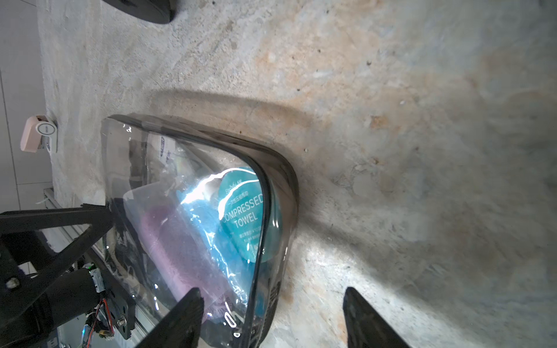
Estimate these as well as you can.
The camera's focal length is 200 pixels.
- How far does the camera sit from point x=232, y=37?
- approx. 140 mm
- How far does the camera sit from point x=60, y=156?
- approx. 381 mm
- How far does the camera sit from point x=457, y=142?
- approx. 87 mm
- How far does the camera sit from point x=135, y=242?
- approx. 195 mm
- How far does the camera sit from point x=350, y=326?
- approx. 83 mm
